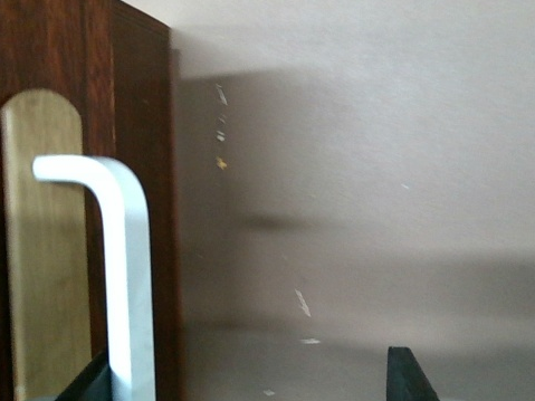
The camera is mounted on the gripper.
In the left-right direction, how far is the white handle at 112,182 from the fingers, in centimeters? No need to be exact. 4 left
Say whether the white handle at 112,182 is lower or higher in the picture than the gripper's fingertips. higher
